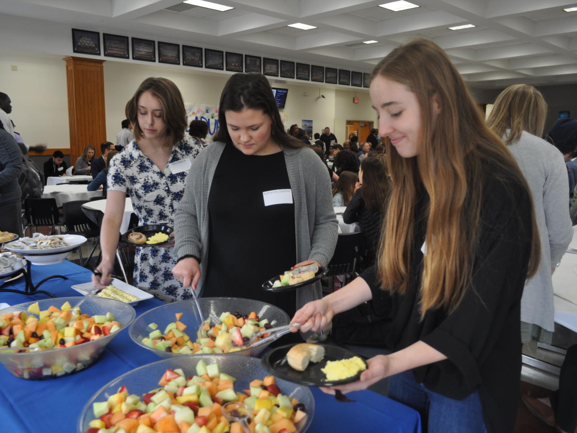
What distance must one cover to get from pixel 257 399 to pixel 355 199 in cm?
273

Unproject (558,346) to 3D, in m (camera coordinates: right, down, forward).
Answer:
(1.58, 0.76, 2.66)

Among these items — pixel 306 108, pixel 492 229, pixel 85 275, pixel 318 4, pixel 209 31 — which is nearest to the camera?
pixel 492 229

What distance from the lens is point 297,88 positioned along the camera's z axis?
1359cm

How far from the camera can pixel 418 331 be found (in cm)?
97

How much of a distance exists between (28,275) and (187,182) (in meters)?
0.70

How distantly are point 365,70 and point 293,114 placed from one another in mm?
2438

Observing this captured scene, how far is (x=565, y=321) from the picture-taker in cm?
187

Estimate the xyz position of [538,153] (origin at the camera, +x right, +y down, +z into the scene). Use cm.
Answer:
(102, -26, 185)

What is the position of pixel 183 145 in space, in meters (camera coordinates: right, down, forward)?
(-0.46, -0.31, 2.01)

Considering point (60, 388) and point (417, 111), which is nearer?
point (417, 111)

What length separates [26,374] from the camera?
106 centimetres

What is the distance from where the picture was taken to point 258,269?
5.13 feet

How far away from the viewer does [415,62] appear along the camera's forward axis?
0.84 m

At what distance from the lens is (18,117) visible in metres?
8.75

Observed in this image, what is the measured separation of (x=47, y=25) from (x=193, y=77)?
4.22 m

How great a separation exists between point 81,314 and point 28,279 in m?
0.56

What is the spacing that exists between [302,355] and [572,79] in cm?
1672

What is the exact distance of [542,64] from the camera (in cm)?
1149

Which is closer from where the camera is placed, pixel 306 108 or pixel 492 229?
pixel 492 229

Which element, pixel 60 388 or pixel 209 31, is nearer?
pixel 60 388

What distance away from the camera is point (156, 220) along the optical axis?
1.97 m

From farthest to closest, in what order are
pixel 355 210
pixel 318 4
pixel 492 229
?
pixel 318 4
pixel 355 210
pixel 492 229
